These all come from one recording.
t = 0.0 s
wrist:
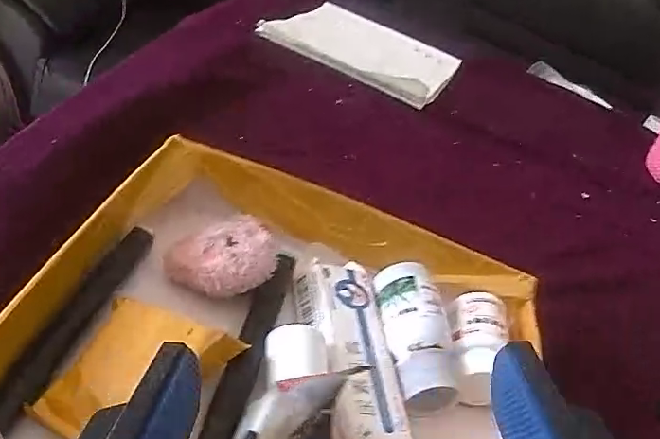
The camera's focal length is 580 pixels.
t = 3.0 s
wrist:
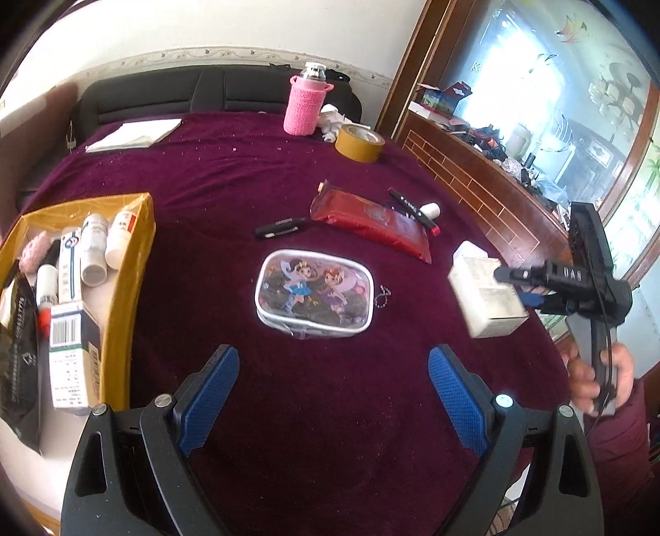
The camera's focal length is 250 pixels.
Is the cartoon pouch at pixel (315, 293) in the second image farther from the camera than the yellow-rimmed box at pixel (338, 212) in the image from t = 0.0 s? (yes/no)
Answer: No.
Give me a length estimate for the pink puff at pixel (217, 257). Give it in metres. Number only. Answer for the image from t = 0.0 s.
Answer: 0.060
